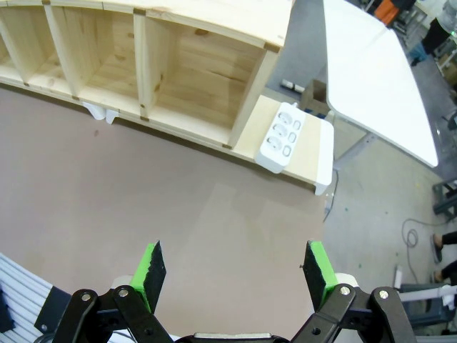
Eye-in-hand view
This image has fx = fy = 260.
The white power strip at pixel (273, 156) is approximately 69 mm in width.
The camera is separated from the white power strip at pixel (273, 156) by 530 mm.
